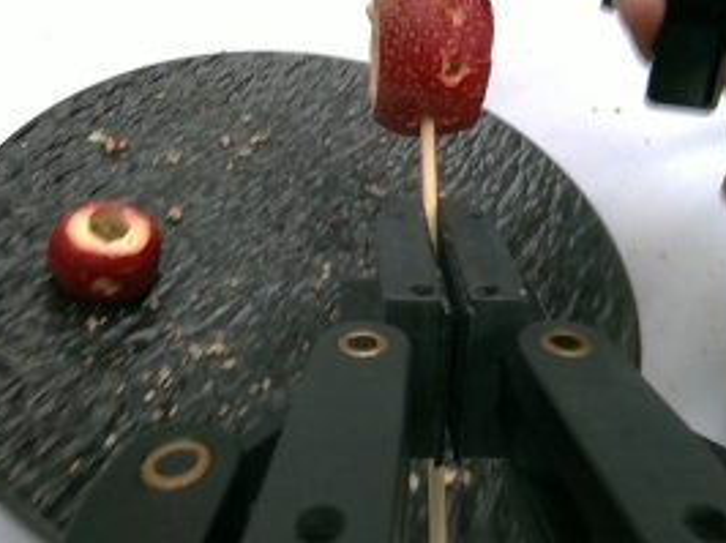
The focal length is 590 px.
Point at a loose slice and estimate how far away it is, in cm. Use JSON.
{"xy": [107, 249], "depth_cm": 15.8}
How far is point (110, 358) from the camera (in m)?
0.154
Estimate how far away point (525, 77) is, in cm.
32.7
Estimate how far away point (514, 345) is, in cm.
6.8
